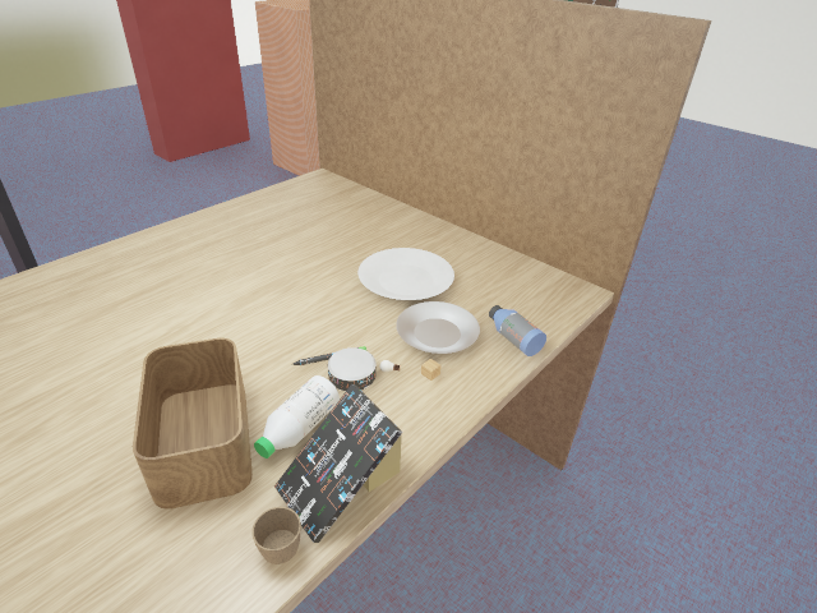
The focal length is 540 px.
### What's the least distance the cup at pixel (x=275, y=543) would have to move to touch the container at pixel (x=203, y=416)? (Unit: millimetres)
approximately 78 mm

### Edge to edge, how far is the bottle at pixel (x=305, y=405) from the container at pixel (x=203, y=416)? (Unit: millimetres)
approximately 8 mm

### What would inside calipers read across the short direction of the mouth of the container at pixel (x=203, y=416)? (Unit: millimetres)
approximately 130 mm

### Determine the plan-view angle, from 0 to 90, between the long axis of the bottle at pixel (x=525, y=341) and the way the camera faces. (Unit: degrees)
approximately 34°

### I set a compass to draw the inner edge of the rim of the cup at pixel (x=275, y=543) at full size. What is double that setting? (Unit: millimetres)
approximately 56 mm

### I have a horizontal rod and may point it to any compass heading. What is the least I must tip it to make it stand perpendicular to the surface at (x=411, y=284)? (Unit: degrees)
approximately 90°

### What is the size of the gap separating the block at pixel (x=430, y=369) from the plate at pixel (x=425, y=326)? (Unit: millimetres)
approximately 19 mm

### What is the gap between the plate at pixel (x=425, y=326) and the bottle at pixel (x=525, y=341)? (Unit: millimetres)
approximately 29 mm

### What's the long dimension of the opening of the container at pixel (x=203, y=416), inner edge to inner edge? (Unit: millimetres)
approximately 221 mm

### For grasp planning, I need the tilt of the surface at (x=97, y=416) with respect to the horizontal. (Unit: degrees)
approximately 0°

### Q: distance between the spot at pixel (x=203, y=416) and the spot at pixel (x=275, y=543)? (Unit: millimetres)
approximately 266 mm

